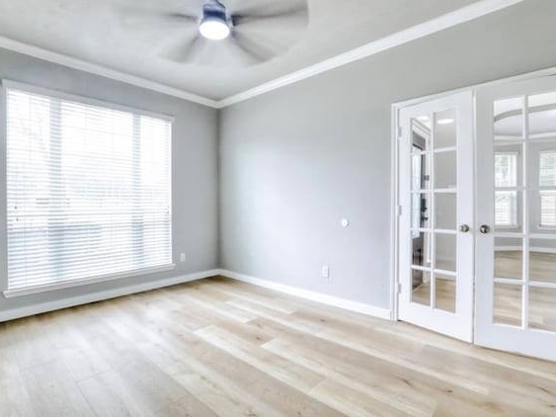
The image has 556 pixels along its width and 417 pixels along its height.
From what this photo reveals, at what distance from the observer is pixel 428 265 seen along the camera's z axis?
2798 millimetres

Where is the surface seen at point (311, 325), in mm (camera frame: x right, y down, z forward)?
(318, 1126, 2858)

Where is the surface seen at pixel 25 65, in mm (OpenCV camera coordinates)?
(-2603, -1468, 2903)

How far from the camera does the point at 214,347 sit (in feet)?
7.84

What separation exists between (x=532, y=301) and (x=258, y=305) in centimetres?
243

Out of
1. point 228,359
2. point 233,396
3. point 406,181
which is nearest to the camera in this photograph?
point 233,396

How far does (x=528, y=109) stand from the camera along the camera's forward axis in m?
2.32

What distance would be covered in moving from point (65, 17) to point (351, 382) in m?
3.66

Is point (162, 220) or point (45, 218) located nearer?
point (45, 218)

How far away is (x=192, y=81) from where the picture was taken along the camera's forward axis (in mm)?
3847

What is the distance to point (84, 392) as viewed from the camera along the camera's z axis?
179 centimetres

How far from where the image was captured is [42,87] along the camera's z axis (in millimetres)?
2997

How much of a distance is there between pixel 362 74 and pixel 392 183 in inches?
47.3

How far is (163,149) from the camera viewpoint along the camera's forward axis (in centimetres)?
408

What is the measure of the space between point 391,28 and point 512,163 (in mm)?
1562

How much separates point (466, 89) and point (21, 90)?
420 centimetres

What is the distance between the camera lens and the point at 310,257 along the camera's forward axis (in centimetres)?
365

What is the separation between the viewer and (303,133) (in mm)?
3686

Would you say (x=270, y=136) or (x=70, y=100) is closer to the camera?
(x=70, y=100)

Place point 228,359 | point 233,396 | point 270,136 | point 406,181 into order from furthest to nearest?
point 270,136, point 406,181, point 228,359, point 233,396

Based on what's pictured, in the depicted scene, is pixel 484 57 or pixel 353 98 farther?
pixel 353 98

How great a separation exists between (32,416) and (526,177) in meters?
3.61

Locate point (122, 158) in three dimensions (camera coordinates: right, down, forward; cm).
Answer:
(-198, -64, 365)
